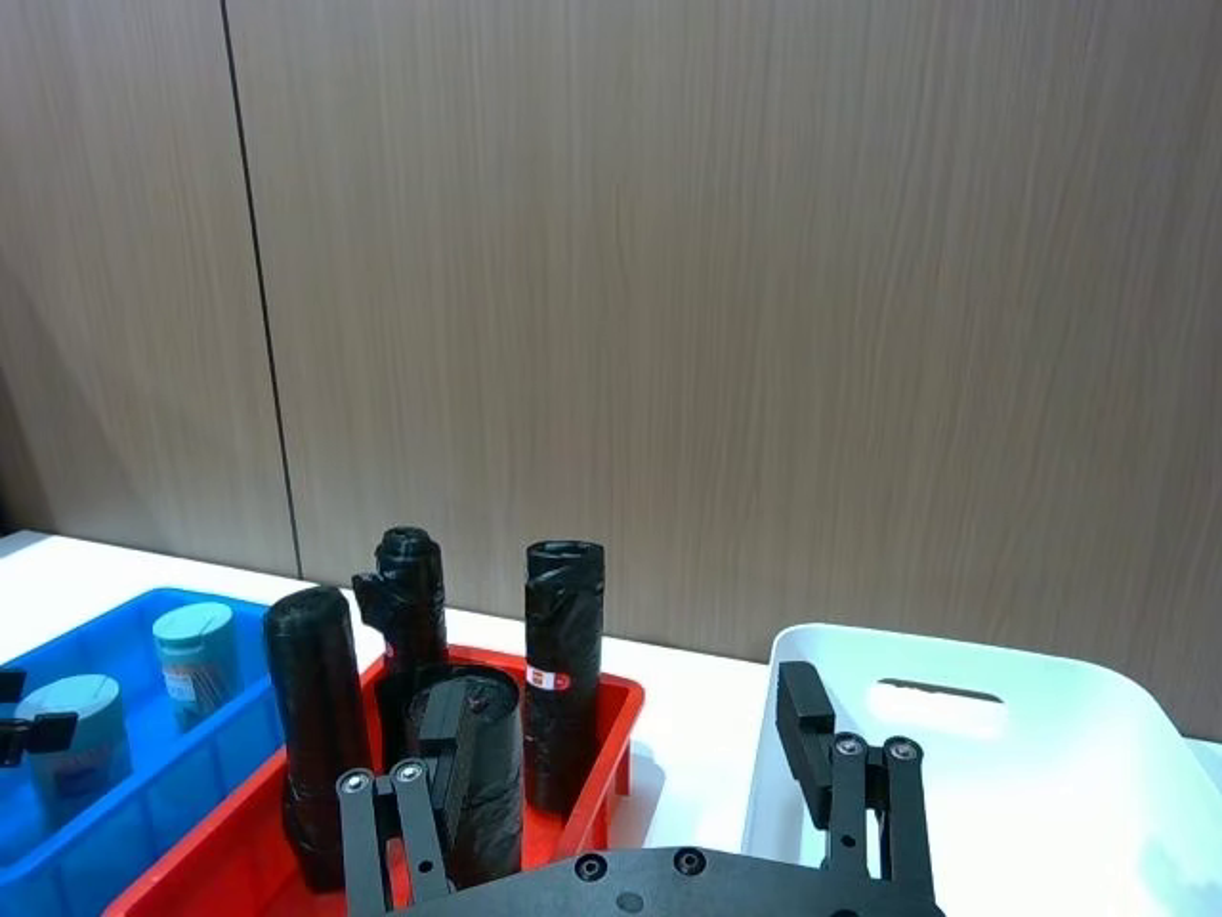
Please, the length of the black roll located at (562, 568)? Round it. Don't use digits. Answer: Sixteen centimetres.
